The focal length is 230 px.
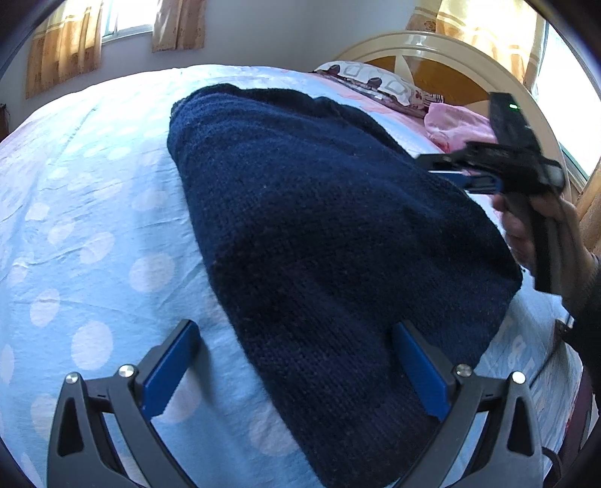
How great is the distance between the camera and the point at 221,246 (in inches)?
3.77

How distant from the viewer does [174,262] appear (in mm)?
126

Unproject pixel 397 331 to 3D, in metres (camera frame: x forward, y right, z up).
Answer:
(0.099, 0.050, -0.036)

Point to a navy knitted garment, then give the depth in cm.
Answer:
(318, 233), 10.3 cm

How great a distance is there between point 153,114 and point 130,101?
147mm

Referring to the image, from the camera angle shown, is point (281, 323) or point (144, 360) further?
point (281, 323)

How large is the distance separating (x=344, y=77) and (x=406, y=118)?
0.465 metres

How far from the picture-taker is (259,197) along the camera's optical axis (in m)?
0.100

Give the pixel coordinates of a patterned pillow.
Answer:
[375, 83]

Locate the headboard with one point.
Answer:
(432, 48)

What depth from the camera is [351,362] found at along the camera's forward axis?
88 millimetres

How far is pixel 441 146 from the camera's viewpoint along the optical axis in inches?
19.94

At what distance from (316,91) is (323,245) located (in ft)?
2.160

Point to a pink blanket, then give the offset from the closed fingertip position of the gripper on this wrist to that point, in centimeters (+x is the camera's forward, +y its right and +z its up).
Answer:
(458, 124), offset (32.0, 47.3, 41.1)

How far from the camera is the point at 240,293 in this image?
3.73 inches

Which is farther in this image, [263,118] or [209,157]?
[263,118]

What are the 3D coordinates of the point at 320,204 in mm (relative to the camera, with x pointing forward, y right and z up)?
(106, 13, 24)

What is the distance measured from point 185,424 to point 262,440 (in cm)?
3.6

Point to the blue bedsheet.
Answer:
[94, 211]

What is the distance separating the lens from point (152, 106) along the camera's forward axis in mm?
293

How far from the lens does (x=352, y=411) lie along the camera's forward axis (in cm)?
7.8

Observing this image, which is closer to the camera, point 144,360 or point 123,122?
point 144,360
